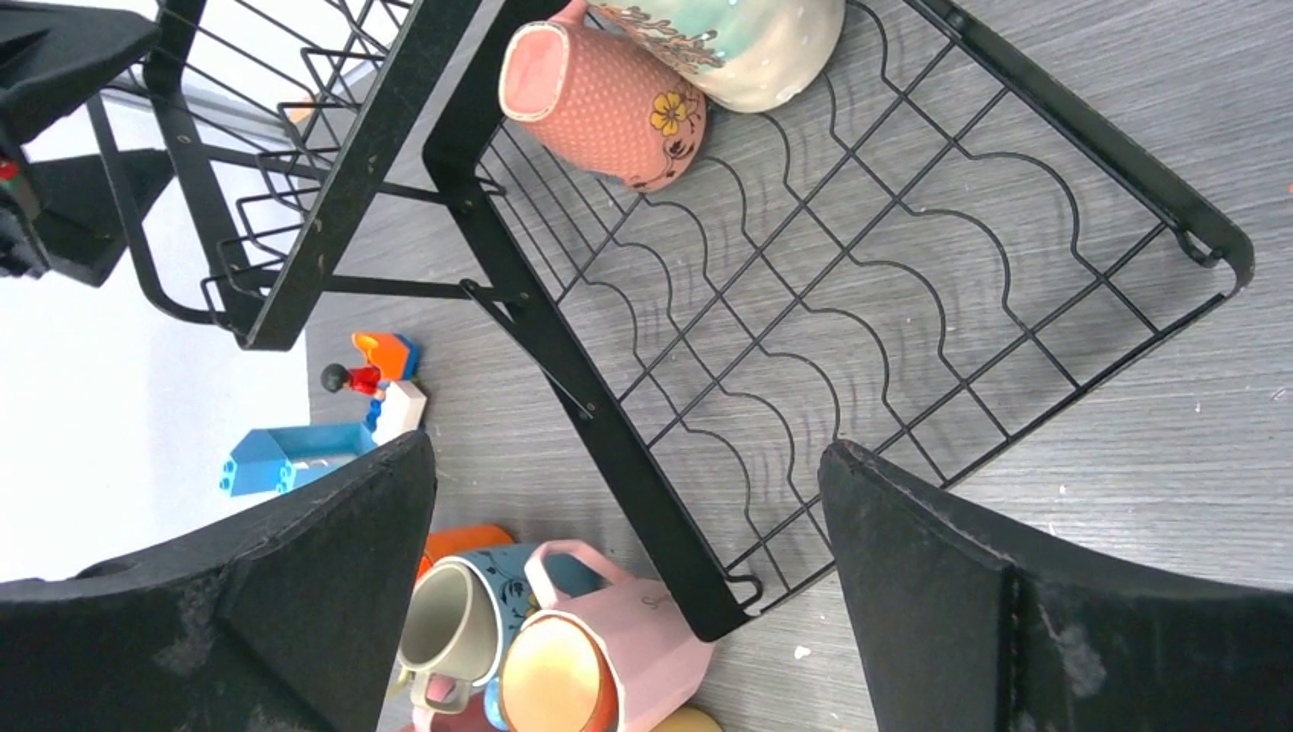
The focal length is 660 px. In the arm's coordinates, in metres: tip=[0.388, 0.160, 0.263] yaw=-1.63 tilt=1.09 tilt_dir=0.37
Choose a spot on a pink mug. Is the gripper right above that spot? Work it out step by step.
Pink mug: pixel (599, 99)
Where the gripper would land: (918, 432)
Error right in the picture ~ -0.125 m
Error up in the picture ~ 0.172 m
Picture right, in the arm's axes = (cos(yaw), sin(yaw)) = (cos(-1.63), sin(-1.63)) = (-0.059, -0.998)
Picture up, in the arm's axes = (-sin(yaw), cos(yaw)) = (0.998, -0.059)
Move = error right * picture right + error up * picture up = -0.125 * (-0.059, -0.998) + 0.172 * (0.998, -0.059) = (0.179, 0.115) m
Goal = tip + move = (0.388, 0.160) + (0.179, 0.115) = (0.567, 0.275) m
Length of the move = sqrt(0.179**2 + 0.115**2) = 0.213 m
Lined up (within 0.02 m)? 0.213 >= 0.02, so no
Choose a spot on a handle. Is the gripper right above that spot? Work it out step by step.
Handle: pixel (572, 548)
Where the gripper would land: (918, 432)
Error right in the picture ~ -0.191 m
Error up in the picture ~ -0.072 m
Picture right, in the arm's axes = (cos(yaw), sin(yaw)) = (cos(-1.63), sin(-1.63)) = (-0.059, -0.998)
Picture up, in the arm's axes = (-sin(yaw), cos(yaw)) = (0.998, -0.059)
Move = error right * picture right + error up * picture up = -0.191 * (-0.059, -0.998) + (-0.072) * (0.998, -0.059) = (-0.061, 0.195) m
Goal = tip + move = (0.388, 0.160) + (-0.061, 0.195) = (0.327, 0.355) m
Length of the move = sqrt((-0.061)**2 + 0.195**2) = 0.204 m
Lined up (within 0.02 m)? 0.204 >= 0.02, so no
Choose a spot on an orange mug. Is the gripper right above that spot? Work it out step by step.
Orange mug: pixel (445, 537)
Where the gripper would land: (918, 432)
Error right in the picture ~ -0.335 m
Error up in the picture ~ -0.084 m
Picture right, in the arm's axes = (cos(yaw), sin(yaw)) = (cos(-1.63), sin(-1.63)) = (-0.059, -0.998)
Picture up, in the arm's axes = (-sin(yaw), cos(yaw)) = (0.998, -0.059)
Move = error right * picture right + error up * picture up = -0.335 * (-0.059, -0.998) + (-0.084) * (0.998, -0.059) = (-0.064, 0.339) m
Goal = tip + move = (0.388, 0.160) + (-0.064, 0.339) = (0.324, 0.499) m
Length of the move = sqrt((-0.064)**2 + 0.339**2) = 0.345 m
Lined up (within 0.02 m)? 0.345 >= 0.02, so no
